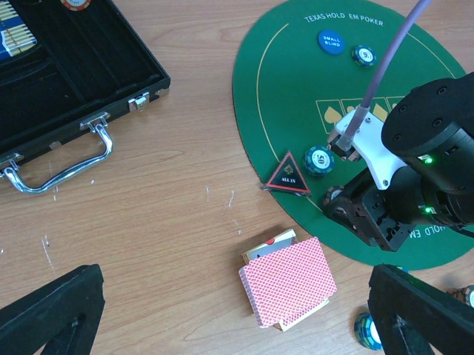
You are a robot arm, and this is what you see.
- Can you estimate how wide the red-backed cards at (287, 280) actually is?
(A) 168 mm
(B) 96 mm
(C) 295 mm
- B
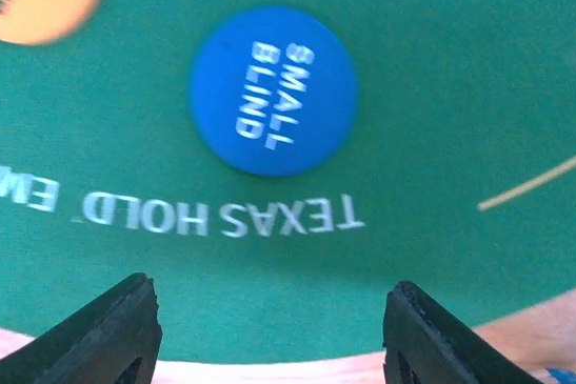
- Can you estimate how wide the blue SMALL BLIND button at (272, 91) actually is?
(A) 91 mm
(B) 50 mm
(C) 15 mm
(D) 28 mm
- B
